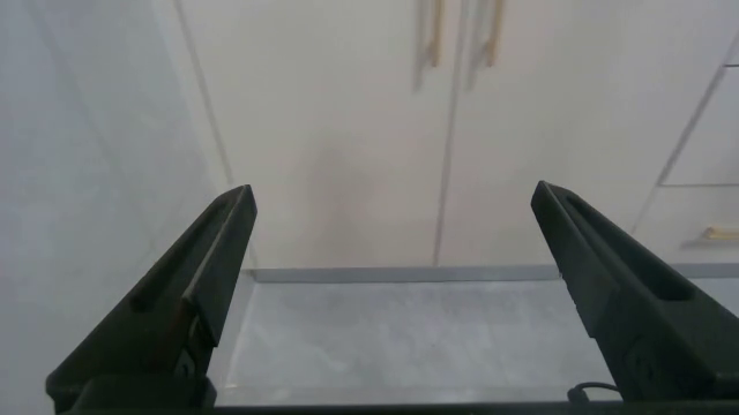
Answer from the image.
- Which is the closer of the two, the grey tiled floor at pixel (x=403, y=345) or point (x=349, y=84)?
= point (x=349, y=84)
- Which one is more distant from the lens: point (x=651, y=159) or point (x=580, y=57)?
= point (x=651, y=159)
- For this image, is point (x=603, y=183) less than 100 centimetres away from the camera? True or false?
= True.
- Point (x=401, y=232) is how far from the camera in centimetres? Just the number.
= 78.1
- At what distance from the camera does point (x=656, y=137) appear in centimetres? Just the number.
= 64.3
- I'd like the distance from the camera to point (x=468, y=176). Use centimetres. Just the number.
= 69.6
